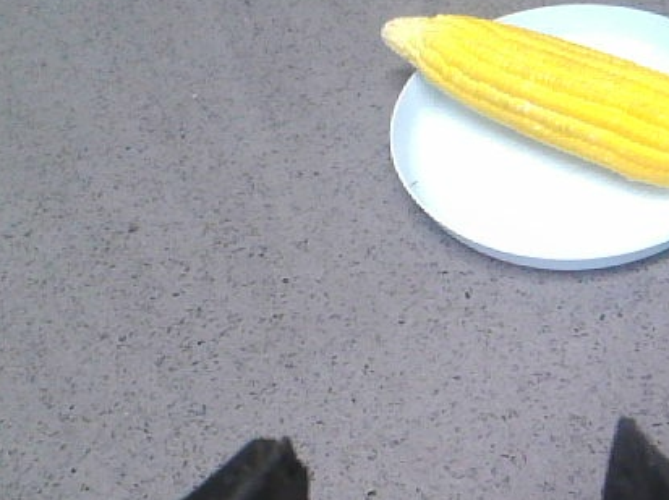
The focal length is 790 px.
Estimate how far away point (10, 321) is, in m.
0.384
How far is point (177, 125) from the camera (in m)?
0.455
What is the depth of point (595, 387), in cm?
33.0
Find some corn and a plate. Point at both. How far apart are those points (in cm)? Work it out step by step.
Corn: at (608, 109), depth ≈ 36.5 cm
Plate: at (522, 201), depth ≈ 38.8 cm
Difference across the image ≈ 5.4 cm
Depth difference = 38.8 - 36.5 = 2.3 cm
Total distance = sqrt(difference across the image^2 + depth difference^2) = sqrt(5.4^2 + 2.3^2) = 5.9 cm
